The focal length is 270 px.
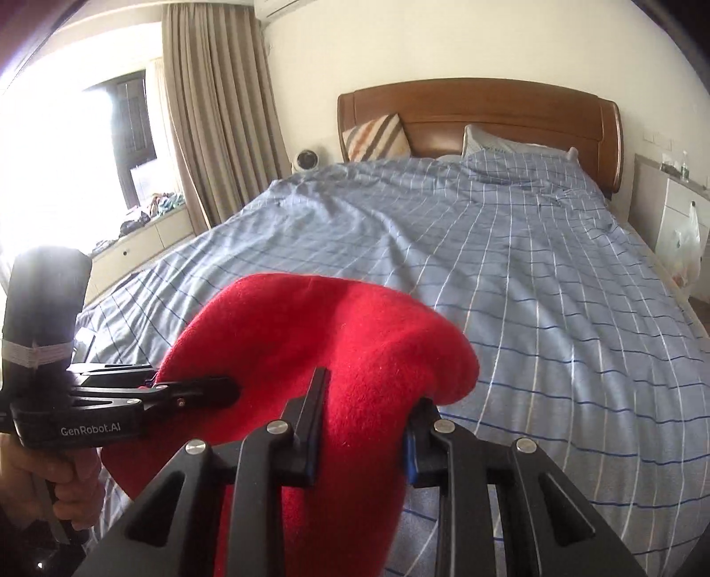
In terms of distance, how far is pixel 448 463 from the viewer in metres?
0.063

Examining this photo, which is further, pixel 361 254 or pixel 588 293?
pixel 361 254

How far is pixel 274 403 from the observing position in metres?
0.137

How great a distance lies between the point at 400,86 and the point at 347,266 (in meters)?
1.500

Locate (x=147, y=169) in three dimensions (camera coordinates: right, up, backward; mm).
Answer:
(-2059, 1320, -1832)

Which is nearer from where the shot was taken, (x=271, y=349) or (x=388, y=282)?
(x=271, y=349)

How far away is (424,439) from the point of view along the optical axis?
7.6 centimetres

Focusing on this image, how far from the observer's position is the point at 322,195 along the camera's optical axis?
947mm

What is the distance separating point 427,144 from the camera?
1.382m

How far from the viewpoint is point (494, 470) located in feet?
0.200

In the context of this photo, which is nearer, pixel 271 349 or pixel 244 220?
pixel 271 349

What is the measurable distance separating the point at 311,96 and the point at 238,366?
224.5cm

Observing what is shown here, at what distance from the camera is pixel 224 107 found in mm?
1480

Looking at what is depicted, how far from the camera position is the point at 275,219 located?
33.12 inches

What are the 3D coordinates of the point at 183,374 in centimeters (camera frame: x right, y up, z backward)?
(-10.4, -4.2, -13.5)

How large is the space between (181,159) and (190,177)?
6.17 inches

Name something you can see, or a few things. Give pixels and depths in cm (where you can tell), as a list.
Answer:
- wooden headboard [479,111]: 111.5 cm
- striped cushion [376,138]: 142.6 cm
- bright window [71,146]
- pillow [502,144]: 106.0 cm
- blue-grey checked cover [510,274]: 39.7 cm

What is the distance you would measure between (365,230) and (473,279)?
12.77 inches
